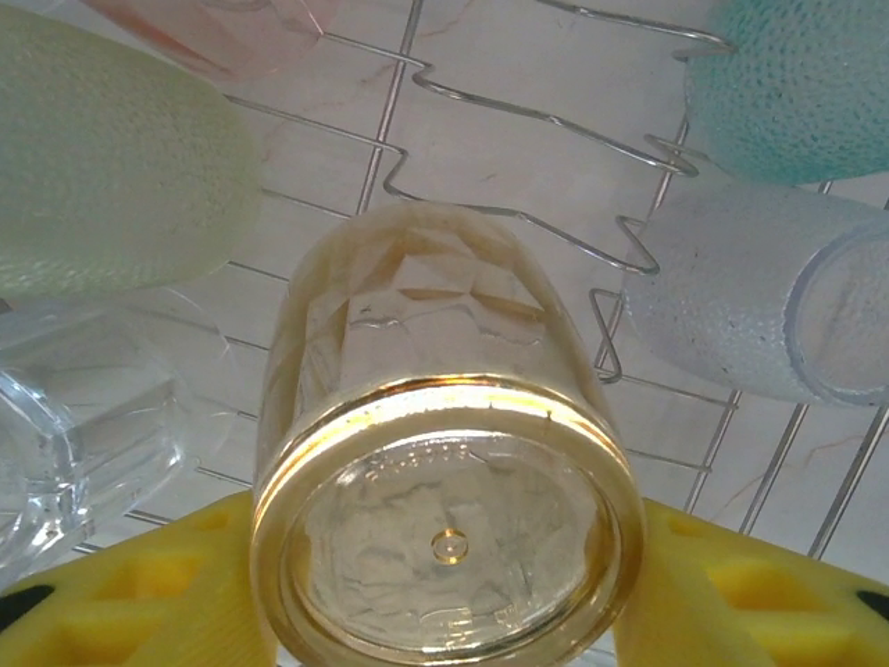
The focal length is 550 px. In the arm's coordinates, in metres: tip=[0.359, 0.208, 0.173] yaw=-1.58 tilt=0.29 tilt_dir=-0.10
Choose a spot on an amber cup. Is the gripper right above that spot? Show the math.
Amber cup: at (445, 459)
Going straight down, the gripper lands at: (449, 528)
Gap right in the picture ≈ -0.001 m
Gap up in the picture ≈ 0.022 m
Picture right, in the arm's axes = (cos(yaw), sin(yaw)) = (cos(-1.58), sin(-1.58)) = (-0.009, -1.000)
Picture up, in the arm's axes = (-sin(yaw), cos(yaw)) = (1.000, -0.009)
Move = gap right × picture right + gap up × picture up = -0.001 × (-0.009, -1.000) + 0.022 × (1.000, -0.009) = (0.022, 0.001) m
New position = tip + move = (0.359, 0.208) + (0.022, 0.001) = (0.381, 0.209) m
Distance to move = √(0.022² + 0.001²) = 0.022 m
Lined up (within 0.02 m)? 0.022 ≥ 0.02, so no
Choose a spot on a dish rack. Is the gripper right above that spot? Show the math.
Dish rack: at (417, 84)
Going straight down, the gripper lands at: (449, 528)
Gap right in the picture ≈ -0.009 m
Gap up in the picture ≈ 0.111 m
Picture right, in the arm's axes = (cos(yaw), sin(yaw)) = (cos(-1.58), sin(-1.58)) = (-0.009, -1.000)
Picture up, in the arm's axes = (-sin(yaw), cos(yaw)) = (1.000, -0.009)
Move = gap right × picture right + gap up × picture up = -0.009 × (-0.009, -1.000) + 0.111 × (1.000, -0.009) = (0.111, 0.008) m
New position = tip + move = (0.359, 0.208) + (0.111, 0.008) = (0.470, 0.216) m
Distance to move = √(0.111² + 0.008²) = 0.111 m
Lined up (within 0.02 m)? 0.111 ≥ 0.02, so no
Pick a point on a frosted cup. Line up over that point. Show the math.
Frosted cup: at (778, 299)
Going straight down, the gripper lands at: (449, 528)
Gap right in the picture ≈ 0.090 m
Gap up in the picture ≈ 0.034 m
Picture right, in the arm's axes = (cos(yaw), sin(yaw)) = (cos(-1.58), sin(-1.58)) = (-0.009, -1.000)
Picture up, in the arm's axes = (-sin(yaw), cos(yaw)) = (1.000, -0.009)
Move = gap right × picture right + gap up × picture up = 0.090 × (-0.009, -1.000) + 0.034 × (1.000, -0.009) = (0.033, -0.090) m
New position = tip + move = (0.359, 0.208) + (0.033, -0.090) = (0.392, 0.118) m
Distance to move = √(0.033² + (-0.090)²) = 0.096 m
Lined up before moving (within 0.02 m)? 0.096 ≥ 0.02, so no
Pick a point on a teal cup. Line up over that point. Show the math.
Teal cup: at (792, 84)
Going straight down, the gripper lands at: (449, 528)
Gap right in the picture ≈ 0.097 m
Gap up in the picture ≈ 0.092 m
Picture right, in the arm's axes = (cos(yaw), sin(yaw)) = (cos(-1.58), sin(-1.58)) = (-0.009, -1.000)
Picture up, in the arm's axes = (-sin(yaw), cos(yaw)) = (1.000, -0.009)
Move = gap right × picture right + gap up × picture up = 0.097 × (-0.009, -1.000) + 0.092 × (1.000, -0.009) = (0.091, -0.098) m
New position = tip + move = (0.359, 0.208) + (0.091, -0.098) = (0.450, 0.110) m
Distance to move = √(0.091² + (-0.098)²) = 0.134 m
Lined up before moving (within 0.02 m)? 0.134 ≥ 0.02, so no
